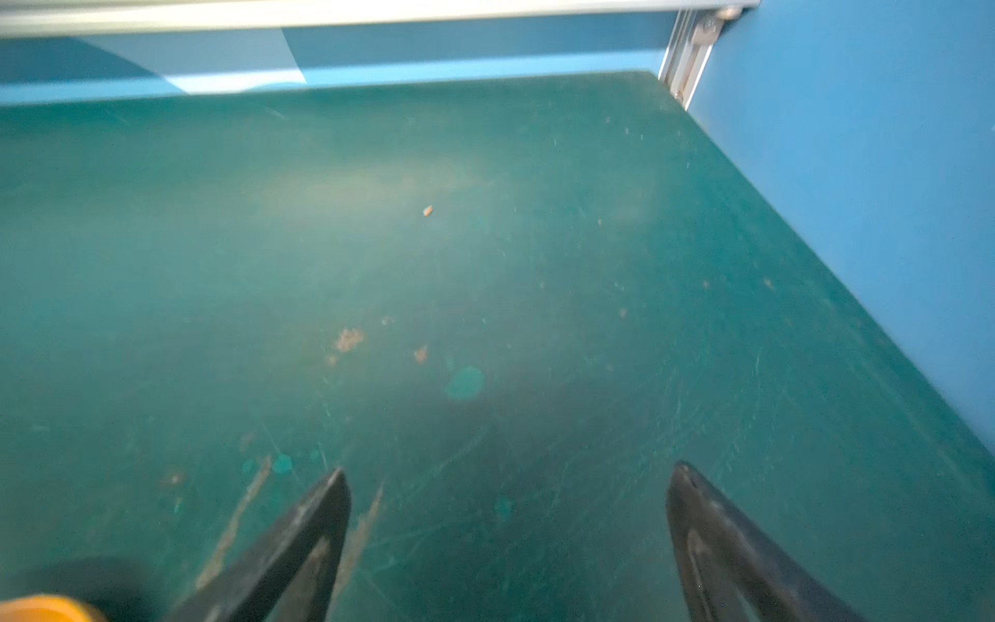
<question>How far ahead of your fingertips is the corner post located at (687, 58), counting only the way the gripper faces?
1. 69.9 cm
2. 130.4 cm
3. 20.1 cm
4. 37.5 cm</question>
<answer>4</answer>
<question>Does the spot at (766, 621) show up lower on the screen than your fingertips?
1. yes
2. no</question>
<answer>1</answer>
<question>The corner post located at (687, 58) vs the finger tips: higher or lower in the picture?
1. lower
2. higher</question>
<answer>2</answer>
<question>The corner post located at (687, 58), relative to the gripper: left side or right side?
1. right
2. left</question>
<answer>1</answer>
